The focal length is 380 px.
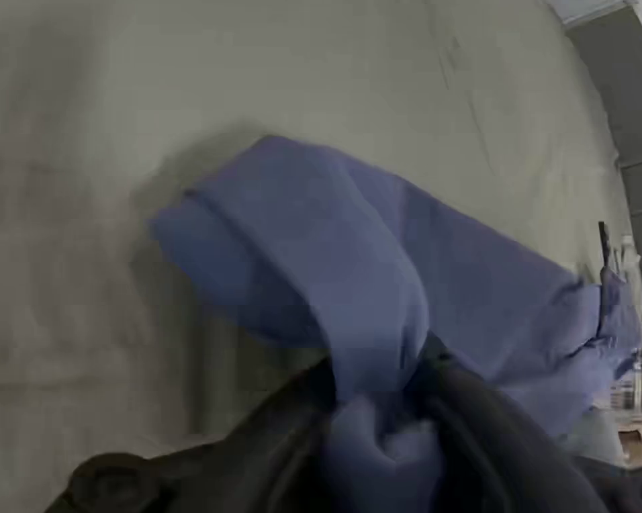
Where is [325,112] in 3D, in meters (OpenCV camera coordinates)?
(0.001, -0.063, 0.161)

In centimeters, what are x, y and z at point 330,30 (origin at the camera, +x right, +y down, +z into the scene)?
(0.1, -11.2, 16.8)

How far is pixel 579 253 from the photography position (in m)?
0.459

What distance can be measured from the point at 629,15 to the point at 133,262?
1642 millimetres

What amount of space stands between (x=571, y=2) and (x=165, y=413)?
168.1 cm

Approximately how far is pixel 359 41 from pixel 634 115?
1.243 m

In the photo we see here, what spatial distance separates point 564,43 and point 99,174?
1.267 m

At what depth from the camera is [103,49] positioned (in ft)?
0.318

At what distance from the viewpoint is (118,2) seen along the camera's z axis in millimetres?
98

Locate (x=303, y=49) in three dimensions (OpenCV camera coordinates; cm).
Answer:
(-1.1, -9.2, 15.5)

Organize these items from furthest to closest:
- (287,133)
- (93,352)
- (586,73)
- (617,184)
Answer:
(586,73) > (617,184) > (287,133) > (93,352)

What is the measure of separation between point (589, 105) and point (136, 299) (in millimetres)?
1127

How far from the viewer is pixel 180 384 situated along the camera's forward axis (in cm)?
10.9

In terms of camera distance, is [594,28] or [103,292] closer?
[103,292]

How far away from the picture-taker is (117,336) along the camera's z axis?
0.098m

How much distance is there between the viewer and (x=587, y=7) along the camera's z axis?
3.306ft

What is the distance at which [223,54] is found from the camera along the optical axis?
0.419ft

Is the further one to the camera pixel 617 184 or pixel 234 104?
pixel 617 184

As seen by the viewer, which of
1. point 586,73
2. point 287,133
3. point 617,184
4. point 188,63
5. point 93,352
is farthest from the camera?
point 586,73

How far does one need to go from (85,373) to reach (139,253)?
38 millimetres

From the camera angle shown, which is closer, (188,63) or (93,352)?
(93,352)

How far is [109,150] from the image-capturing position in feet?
0.328

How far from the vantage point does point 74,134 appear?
0.305 feet
